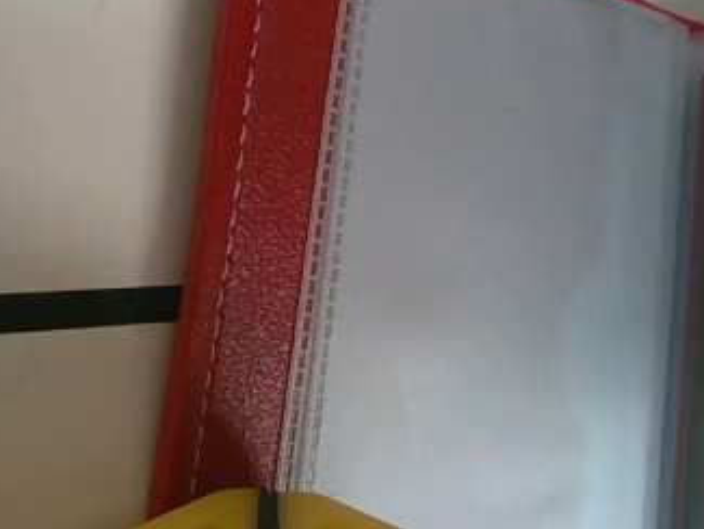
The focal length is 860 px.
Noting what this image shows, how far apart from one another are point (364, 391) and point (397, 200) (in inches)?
0.88

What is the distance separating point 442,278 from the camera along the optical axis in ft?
0.346

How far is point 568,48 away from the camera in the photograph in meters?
0.116

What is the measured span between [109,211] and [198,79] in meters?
0.018

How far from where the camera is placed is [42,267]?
84mm

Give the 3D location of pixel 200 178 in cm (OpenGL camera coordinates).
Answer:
(-1.7, 0.9, -9.2)

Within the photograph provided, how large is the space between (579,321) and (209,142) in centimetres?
5.7

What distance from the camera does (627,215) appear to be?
0.123 m

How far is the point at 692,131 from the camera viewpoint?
0.132 m

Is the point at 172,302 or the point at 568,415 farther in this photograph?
the point at 568,415

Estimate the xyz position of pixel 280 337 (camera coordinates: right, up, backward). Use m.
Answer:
(-0.008, -0.008, -0.095)

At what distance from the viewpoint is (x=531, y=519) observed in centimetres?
11.4

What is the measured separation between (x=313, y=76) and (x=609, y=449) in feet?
0.218

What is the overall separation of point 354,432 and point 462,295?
0.022 metres

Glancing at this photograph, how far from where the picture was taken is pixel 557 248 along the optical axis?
0.115m

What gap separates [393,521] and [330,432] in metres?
0.014

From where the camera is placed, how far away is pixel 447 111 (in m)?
0.105

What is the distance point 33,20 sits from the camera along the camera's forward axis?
82 mm

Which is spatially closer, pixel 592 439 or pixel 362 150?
pixel 362 150

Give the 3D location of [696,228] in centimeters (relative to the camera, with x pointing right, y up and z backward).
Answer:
(5.1, 0.5, -13.3)

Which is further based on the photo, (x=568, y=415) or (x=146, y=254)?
(x=568, y=415)
